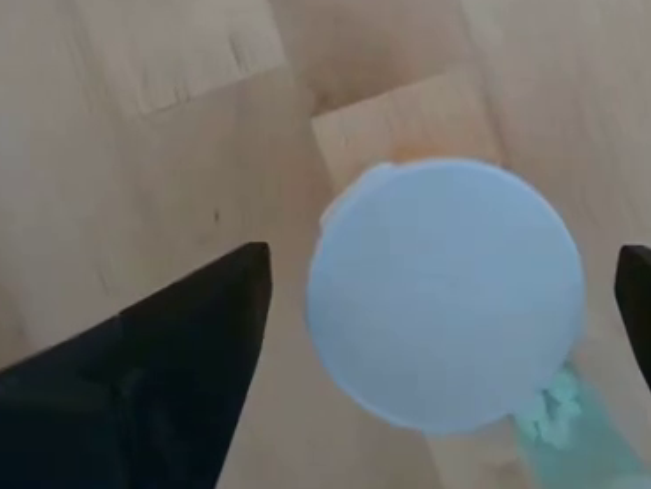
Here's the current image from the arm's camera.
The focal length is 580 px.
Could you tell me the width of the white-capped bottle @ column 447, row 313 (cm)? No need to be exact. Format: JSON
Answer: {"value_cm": 4}
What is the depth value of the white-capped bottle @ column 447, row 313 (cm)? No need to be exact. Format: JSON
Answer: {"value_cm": 9}
